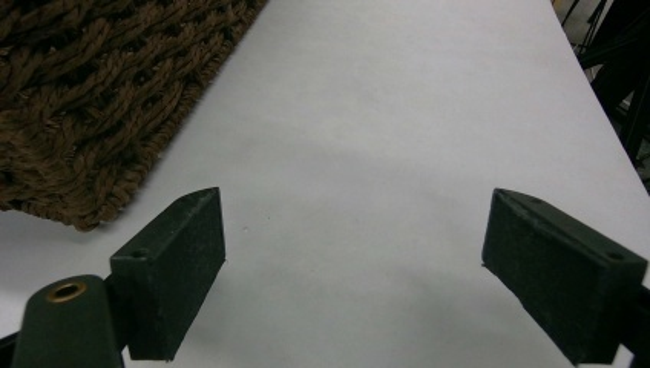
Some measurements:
If I'm looking through this camera, how far away is the point at column 288, row 267? The distance between the lens and the point at column 288, row 267 is 4.8 in.
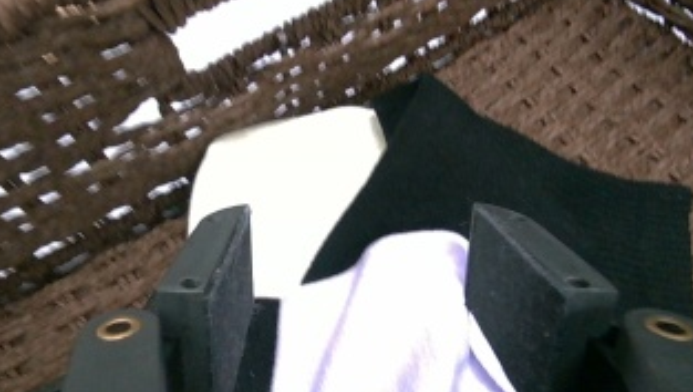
If I'm looking through this camera, how far away is the point at column 21, row 27? The distance between the lens and the point at column 21, row 27 is 4.8 in.
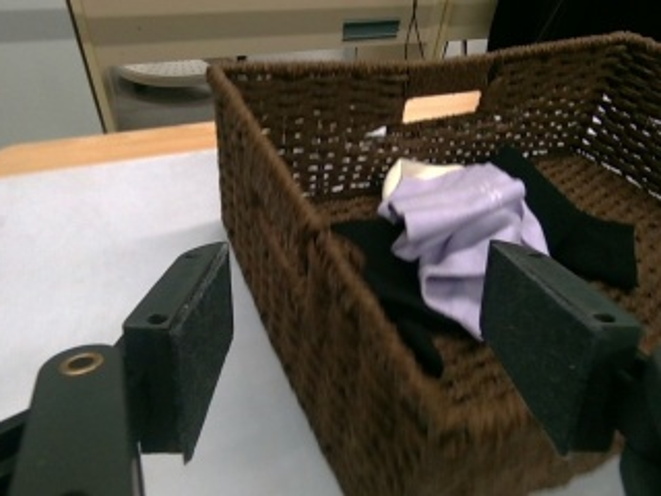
If I'm looking through this camera, how far away is the point at column 215, row 104? The distance between the lens and the point at column 215, row 104 is 10.8 in.
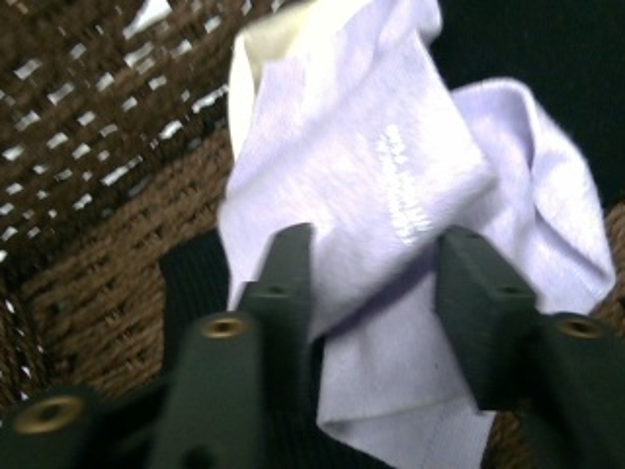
If I'm looking through this camera, how far away is the point at column 284, row 22? The distance between the lens and the point at column 284, row 22 is 6.3 in.
